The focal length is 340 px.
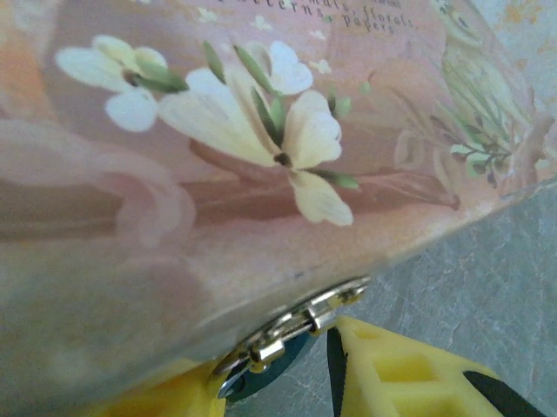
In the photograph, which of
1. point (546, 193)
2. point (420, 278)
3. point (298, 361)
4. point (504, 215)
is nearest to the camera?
point (298, 361)

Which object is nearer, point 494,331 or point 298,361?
point 298,361

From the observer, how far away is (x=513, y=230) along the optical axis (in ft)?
0.829

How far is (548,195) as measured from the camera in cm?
32.1

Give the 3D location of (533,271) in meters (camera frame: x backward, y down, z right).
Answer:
(-0.242, 0.044, 0.185)

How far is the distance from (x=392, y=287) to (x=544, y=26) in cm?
55.4

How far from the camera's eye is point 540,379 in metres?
0.192

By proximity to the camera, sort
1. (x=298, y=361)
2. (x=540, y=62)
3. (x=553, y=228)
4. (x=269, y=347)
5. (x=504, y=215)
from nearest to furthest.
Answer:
(x=269, y=347)
(x=298, y=361)
(x=504, y=215)
(x=553, y=228)
(x=540, y=62)

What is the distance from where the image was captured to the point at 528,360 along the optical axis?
19.5cm

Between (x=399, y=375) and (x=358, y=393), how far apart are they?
0.012m

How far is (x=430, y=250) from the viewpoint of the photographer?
192 mm

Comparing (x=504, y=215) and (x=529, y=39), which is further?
(x=529, y=39)

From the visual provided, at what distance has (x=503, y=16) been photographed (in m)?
0.520

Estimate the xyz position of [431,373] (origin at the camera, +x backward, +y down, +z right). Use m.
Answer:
(-0.067, 0.032, 0.031)

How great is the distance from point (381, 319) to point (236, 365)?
0.106 metres

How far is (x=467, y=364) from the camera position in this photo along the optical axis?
68 millimetres

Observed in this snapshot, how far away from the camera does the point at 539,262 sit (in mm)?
252

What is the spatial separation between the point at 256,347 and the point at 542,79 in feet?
2.082

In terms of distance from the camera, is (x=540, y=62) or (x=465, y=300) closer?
(x=465, y=300)

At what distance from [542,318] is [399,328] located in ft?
0.448

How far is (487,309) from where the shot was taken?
19.6cm

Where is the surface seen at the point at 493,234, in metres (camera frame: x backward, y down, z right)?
(-0.236, 0.017, 0.153)
